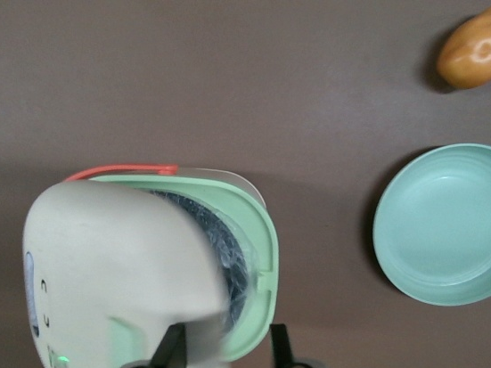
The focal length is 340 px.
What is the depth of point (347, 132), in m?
0.405
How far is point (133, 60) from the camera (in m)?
0.389
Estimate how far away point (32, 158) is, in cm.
41.2
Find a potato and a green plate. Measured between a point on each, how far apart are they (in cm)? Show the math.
Potato: pixel (488, 44), depth ≈ 33.5 cm
Green plate: pixel (453, 233), depth ≈ 42.2 cm
Difference across the image ≈ 19.2 cm
Depth difference = 42.2 - 33.5 = 8.7 cm
Distance = √(difference across the image² + depth difference²) = √(19.2² + 8.7²) = 21.1 cm
